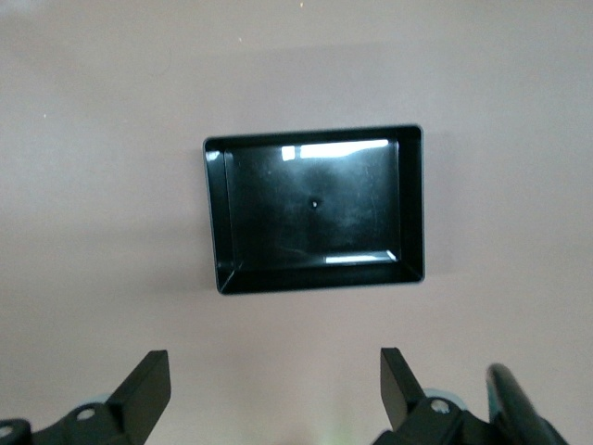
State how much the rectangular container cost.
Can't tell from the photo

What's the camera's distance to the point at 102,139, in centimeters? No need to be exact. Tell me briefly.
About 61 cm.

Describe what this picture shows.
A shiny black rectangular tray sits empty on a plain pale surface, with dark gripper parts visible at the bottom edge.

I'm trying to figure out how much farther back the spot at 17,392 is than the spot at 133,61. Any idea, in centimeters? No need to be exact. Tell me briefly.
9 cm.

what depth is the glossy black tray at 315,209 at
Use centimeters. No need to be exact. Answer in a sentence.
The glossy black tray at 315,209 sits about 63 cm away.

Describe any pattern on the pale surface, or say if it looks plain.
Plain, with no printed pattern

